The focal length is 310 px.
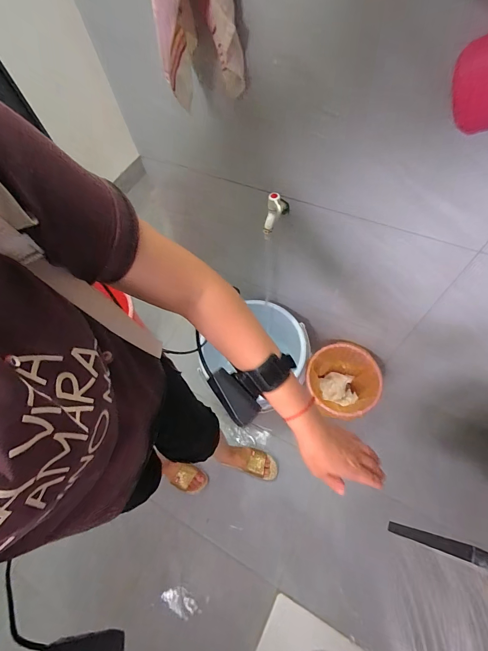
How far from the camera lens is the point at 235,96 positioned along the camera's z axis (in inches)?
21.16

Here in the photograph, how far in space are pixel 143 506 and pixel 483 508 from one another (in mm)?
1133

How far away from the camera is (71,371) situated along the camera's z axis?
0.769ft

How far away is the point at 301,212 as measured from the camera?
0.694 meters

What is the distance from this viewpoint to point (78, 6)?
554 mm

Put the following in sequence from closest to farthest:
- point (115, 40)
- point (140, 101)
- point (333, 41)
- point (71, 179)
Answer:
1. point (71, 179)
2. point (333, 41)
3. point (115, 40)
4. point (140, 101)

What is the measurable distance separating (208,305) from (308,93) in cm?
41.9

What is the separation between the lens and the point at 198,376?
1006 millimetres

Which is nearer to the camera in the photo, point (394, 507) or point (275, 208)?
point (275, 208)

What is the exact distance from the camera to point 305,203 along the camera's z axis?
2.214 feet

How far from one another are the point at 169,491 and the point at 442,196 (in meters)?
1.220

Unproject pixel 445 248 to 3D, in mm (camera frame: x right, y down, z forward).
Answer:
(389, -149, 603)

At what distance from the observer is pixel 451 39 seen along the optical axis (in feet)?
1.203

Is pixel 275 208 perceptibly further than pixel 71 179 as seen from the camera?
Yes

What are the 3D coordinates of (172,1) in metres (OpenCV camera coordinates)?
(-0.088, -0.399, 0.385)

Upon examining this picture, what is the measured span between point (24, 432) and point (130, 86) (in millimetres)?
726

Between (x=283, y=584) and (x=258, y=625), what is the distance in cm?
12.5

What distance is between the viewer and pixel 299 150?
59.5 cm

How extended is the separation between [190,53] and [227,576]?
1371mm

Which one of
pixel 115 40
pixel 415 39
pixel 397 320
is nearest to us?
pixel 415 39

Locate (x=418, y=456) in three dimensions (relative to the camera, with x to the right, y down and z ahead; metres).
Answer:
(0.614, 0.460, 1.097)

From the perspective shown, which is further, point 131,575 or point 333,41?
point 131,575

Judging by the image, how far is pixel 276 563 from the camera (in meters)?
1.018
